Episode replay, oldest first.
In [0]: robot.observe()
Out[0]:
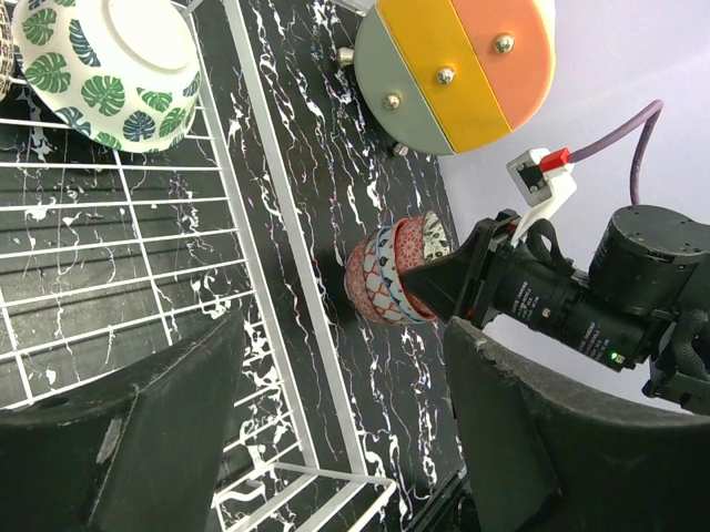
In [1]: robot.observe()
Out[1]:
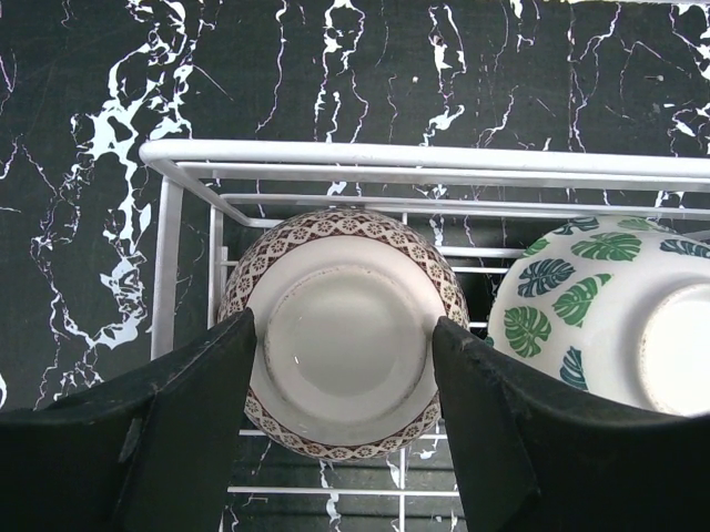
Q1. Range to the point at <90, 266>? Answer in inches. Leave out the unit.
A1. 9.8

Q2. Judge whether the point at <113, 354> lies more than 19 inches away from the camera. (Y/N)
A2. N

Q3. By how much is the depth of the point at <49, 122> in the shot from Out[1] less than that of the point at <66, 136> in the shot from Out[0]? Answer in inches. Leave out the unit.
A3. 2.3

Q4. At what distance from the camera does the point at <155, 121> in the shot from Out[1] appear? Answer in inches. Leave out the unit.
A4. 10.0

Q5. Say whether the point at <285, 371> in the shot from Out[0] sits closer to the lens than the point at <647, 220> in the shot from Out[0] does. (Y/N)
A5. N

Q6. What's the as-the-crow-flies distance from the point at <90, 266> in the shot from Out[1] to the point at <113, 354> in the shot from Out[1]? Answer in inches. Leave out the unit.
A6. 2.1

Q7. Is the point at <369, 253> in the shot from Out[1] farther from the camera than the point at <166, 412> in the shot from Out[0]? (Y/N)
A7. Y

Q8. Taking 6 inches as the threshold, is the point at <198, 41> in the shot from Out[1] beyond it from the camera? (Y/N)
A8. Y

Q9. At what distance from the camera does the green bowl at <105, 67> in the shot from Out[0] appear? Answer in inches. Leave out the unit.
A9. 10.0

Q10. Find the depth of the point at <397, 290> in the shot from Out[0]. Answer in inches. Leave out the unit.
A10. 17.2

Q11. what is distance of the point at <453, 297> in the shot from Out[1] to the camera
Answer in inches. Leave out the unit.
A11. 5.9

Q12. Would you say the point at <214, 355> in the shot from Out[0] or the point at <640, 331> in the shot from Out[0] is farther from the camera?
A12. point at <640, 331> in the shot from Out[0]

